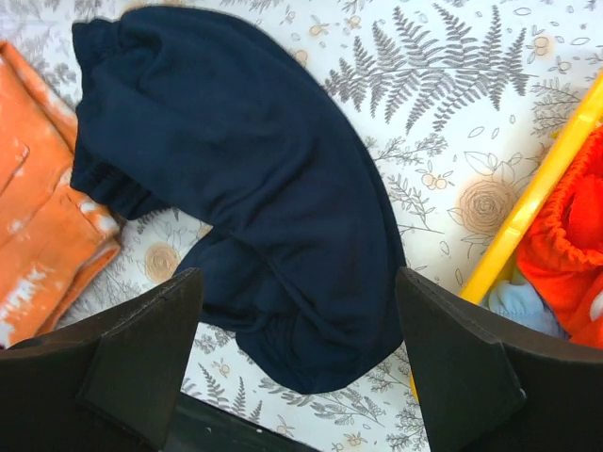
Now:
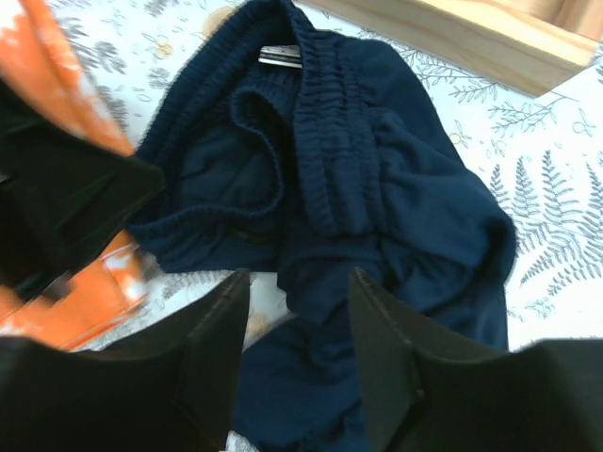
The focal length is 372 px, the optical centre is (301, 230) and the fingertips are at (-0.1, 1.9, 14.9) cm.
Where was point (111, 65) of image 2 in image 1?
[67, 78]
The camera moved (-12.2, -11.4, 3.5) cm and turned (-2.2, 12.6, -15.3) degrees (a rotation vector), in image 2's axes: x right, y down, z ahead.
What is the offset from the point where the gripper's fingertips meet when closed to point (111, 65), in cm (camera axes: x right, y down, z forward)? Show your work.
Same point in image 1: (67, 78)
Lens distortion: small
Corrected for the turn = (67, 78) rotated by (2.2, -12.6, 15.3) degrees = (-9, -48)
Parallax in x = -9 - 111 = -120 px
Pixels from centre = -9 - 301 = -310 px
Depth = (focal length * move right - pixels from centre * move ahead) / parallax = (372 * (-12.2) - (-310) * 3.5) / (-120) = (-4538.4 - (-1085)) / (-120) = -3453.4 / (-120) = 28.8 cm
Right of the camera: about -15.0 cm
Down from the camera: about -13.0 cm
From the fingertips = (right, down, depth) - fingertips = (-15.0, -13.0, 28.8) - (-0.1, 1.9, 14.9) = (-14.9, -14.9, 13.9) cm
Between the fingers? no
